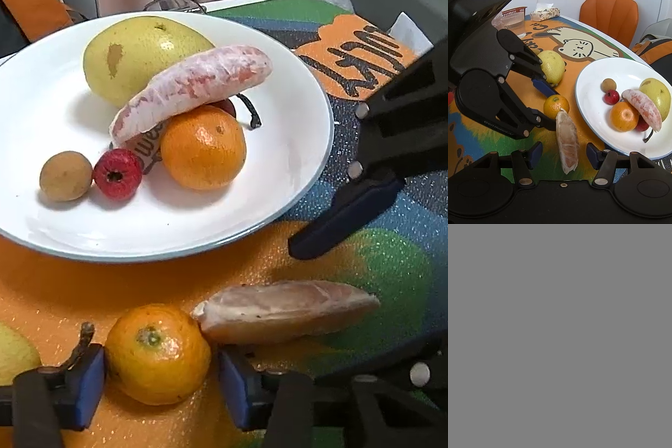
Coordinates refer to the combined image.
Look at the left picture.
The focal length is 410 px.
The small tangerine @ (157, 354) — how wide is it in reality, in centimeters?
I'd say 4 cm.
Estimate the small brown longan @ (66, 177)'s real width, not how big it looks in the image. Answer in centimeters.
I'd say 3 cm.
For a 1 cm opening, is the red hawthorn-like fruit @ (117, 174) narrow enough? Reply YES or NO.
NO
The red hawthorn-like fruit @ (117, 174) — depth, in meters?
Depth: 0.20 m.
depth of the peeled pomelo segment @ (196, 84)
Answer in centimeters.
I'd estimate 17 cm.
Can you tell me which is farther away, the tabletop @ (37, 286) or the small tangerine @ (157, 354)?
The tabletop is further.
